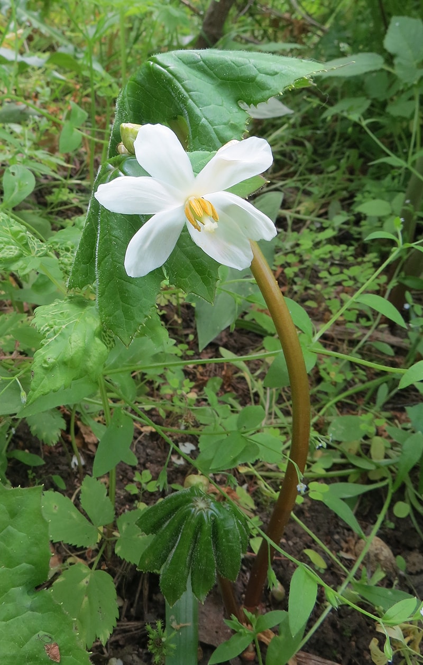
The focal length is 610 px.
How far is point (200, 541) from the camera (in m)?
0.358
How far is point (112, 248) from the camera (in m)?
0.285
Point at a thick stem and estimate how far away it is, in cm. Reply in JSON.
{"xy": [297, 420], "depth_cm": 35.5}
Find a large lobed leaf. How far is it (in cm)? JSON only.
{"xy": [205, 128], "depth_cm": 29.2}
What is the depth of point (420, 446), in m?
0.456
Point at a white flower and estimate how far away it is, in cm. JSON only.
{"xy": [189, 200], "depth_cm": 27.2}
